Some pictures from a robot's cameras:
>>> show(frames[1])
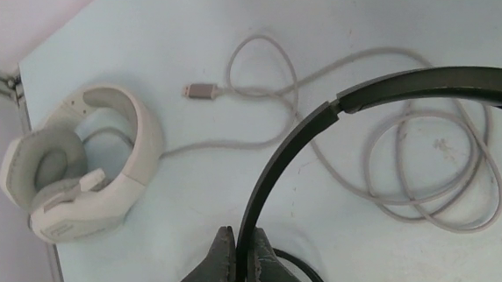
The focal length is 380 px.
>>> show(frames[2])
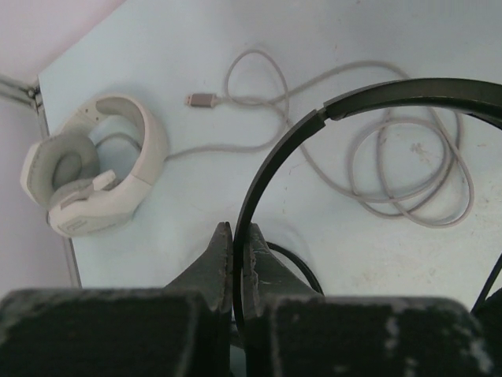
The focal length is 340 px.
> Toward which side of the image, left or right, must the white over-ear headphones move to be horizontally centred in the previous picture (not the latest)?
right
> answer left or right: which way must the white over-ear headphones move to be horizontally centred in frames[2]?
right
